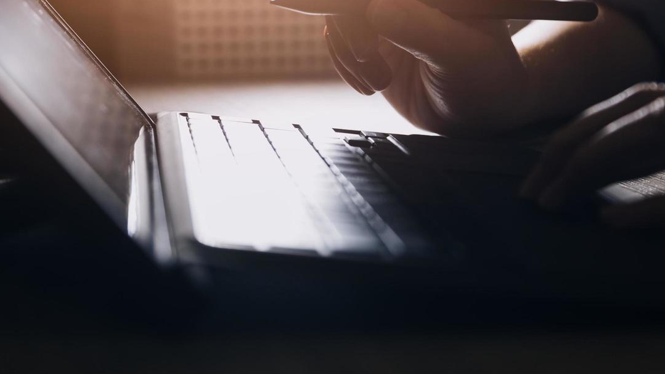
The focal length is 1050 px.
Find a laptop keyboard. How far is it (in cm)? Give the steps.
Pixel: (301, 191)
Opposite edges: (191, 174), (433, 241)
Size in the image = √((433 - 191)² + (241 - 174)²) = 251 px
Physical size ≈ 9.7 cm
Depth = focal length · physical size / size in the image = 1050 · 9.7 / 251 = 40.6 cm
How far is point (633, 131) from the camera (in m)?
0.408
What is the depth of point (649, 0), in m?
0.666
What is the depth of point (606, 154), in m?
0.406
